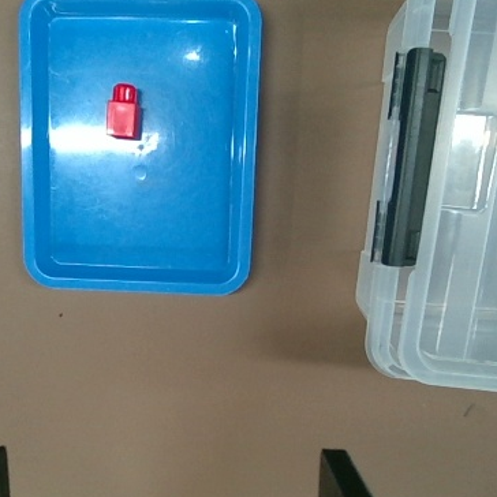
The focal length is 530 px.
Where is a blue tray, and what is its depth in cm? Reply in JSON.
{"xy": [148, 213], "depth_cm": 62.8}
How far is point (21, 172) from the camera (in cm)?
60.4
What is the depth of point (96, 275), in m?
0.63
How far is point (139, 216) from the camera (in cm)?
62.9
